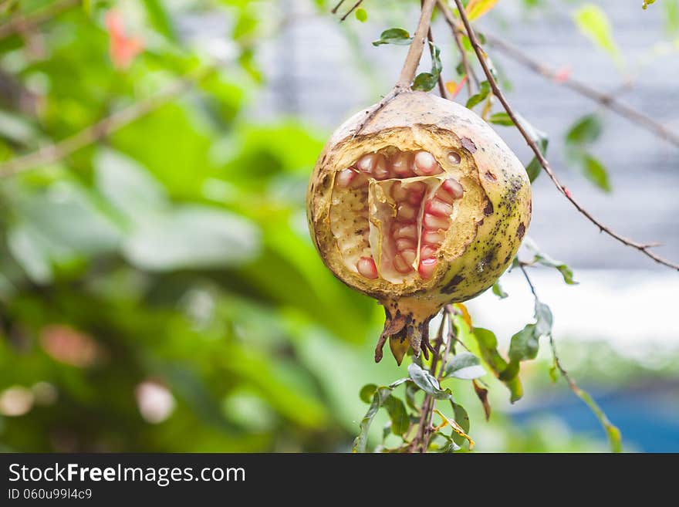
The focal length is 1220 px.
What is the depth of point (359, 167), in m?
0.392
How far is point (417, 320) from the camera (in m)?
0.391
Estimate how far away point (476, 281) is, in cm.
38.3
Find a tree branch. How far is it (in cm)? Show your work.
Position in the image: (574, 387)
Edges: (518, 263), (617, 451)
Size in the image = sqrt((617 - 518)**2 + (451 - 263)**2) = 212 px
Physical size ~ 8.4 cm
Depth = focal length * physical size / size in the image = 1220 * 8.4 / 212 = 48.3 cm
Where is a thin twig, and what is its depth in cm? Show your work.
Position in the image: (440, 76)
Edges: (429, 27), (444, 98)
Size in the image = sqrt((444 - 429)**2 + (98 - 27)**2) = 73 px
Physical size ~ 2.6 cm
Depth = focal length * physical size / size in the image = 1220 * 2.6 / 73 = 43.5 cm
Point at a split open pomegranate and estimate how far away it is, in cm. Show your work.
Position in the image: (417, 210)
Edges: (398, 360), (430, 96)
Size in the image = sqrt((430 - 398)**2 + (360 - 96)**2) = 266 px
Physical size ~ 8.5 cm
Depth = focal length * physical size / size in the image = 1220 * 8.5 / 266 = 39.0 cm
